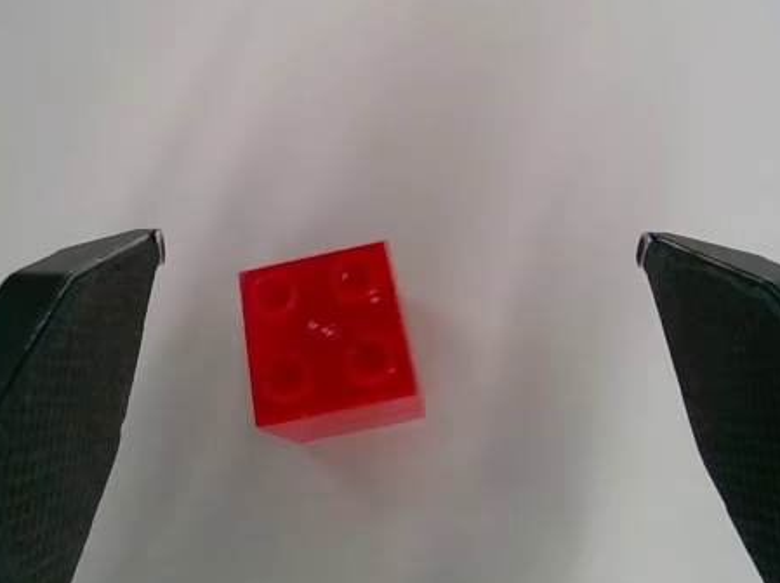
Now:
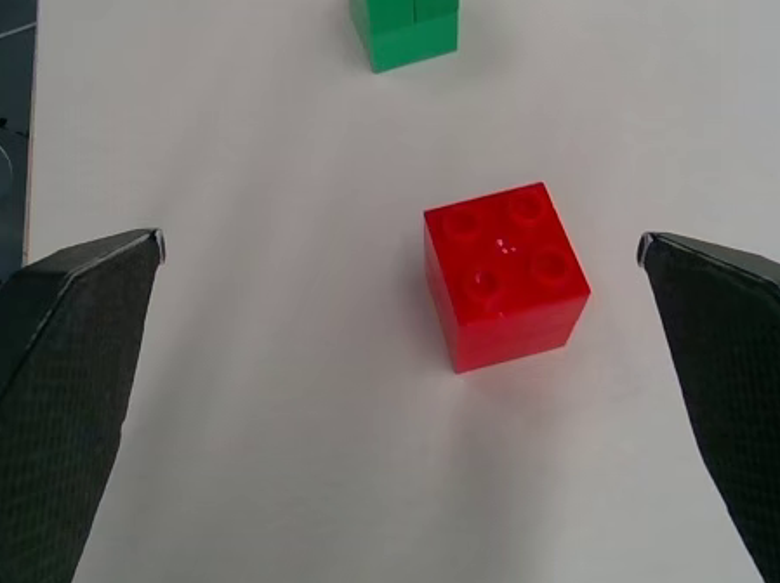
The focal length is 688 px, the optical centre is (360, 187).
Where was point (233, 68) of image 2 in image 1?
[114, 63]
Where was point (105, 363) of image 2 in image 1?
on the gripper
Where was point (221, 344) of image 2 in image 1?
hidden
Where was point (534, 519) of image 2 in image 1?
out of view
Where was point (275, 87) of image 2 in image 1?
[156, 88]
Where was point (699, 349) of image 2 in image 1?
on the gripper
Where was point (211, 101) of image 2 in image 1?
[84, 103]
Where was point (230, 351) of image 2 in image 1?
hidden
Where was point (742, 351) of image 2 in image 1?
on the gripper
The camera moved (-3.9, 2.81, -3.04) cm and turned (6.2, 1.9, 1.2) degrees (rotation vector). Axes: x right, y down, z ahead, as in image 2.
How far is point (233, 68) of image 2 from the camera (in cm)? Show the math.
In image 1: (114, 63)
Lens distortion: small
Without the rotation = (114, 63) rotated by (-6.2, -1.9, -1.2) degrees = (90, 143)
Parallax in x = 90 - 233 = -143 px
Pixels from centre = 90 - 360 = -270 px
Depth = (focal length · move right - pixels from centre · move ahead) / parallax = (688 · (-3.9) - (-270) · (-3.04)) / (-143) = (-2683.2 - 820.8) / (-143) = -3504 / (-143) = 24.5 cm
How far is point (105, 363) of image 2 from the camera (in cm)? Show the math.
In image 1: it moves with the camera, so can't triangulate
Depth by eye ≈ 8.0 cm
